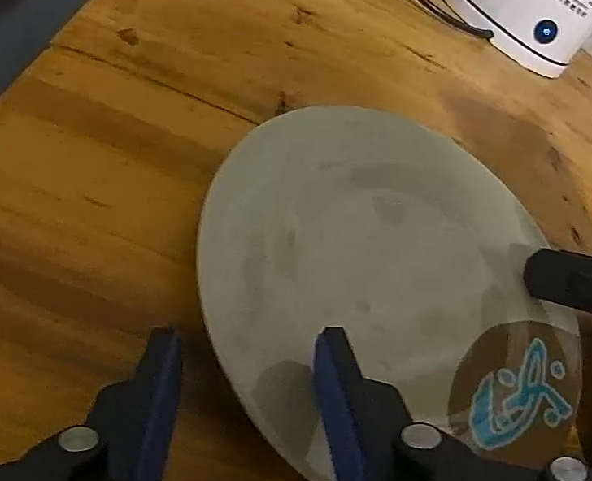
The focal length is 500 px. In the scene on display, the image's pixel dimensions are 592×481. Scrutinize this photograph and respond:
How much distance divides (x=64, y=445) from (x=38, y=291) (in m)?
0.063

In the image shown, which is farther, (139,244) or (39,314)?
(139,244)

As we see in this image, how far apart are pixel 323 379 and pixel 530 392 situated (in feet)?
0.295

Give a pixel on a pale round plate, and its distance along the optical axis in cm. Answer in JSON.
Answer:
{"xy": [369, 240], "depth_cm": 16.9}

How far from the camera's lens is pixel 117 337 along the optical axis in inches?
5.00

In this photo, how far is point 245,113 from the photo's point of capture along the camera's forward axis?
19.1 cm

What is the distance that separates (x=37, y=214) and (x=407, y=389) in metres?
0.124

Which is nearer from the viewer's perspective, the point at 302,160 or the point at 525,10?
the point at 302,160

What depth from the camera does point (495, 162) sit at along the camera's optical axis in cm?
24.9

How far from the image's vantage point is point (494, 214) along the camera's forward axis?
0.193m

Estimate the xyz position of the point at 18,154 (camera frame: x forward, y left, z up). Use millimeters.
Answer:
(141, 89, 27)

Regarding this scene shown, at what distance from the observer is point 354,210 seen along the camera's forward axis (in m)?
0.171

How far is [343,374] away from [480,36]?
1.073 feet

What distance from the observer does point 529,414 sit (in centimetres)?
14.9

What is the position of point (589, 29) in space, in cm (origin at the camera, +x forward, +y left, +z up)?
(33.1, -24.6, 16.6)

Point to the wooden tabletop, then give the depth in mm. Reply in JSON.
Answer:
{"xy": [83, 158], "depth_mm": 151}

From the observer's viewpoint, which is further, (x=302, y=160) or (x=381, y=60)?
(x=381, y=60)

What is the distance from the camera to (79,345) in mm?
121

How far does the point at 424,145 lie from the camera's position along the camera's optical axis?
0.194 metres
